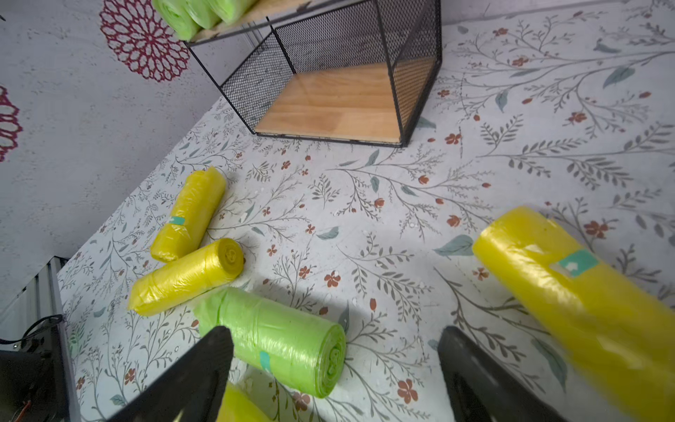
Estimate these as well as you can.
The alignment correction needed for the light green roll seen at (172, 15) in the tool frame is 20.7 cm to the left and 15.6 cm up.
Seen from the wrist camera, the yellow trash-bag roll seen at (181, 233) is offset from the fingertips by 20.9 cm to the left.
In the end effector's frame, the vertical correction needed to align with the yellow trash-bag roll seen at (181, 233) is 8.5 cm down.
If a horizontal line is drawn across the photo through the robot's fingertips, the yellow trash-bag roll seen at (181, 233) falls above it.
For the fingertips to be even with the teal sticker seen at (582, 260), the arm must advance 5.0 cm.
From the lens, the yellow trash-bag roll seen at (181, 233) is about 31.8 cm away.
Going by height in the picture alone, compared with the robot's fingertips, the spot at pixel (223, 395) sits lower.
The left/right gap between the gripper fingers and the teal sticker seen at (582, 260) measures 14.5 cm to the right.
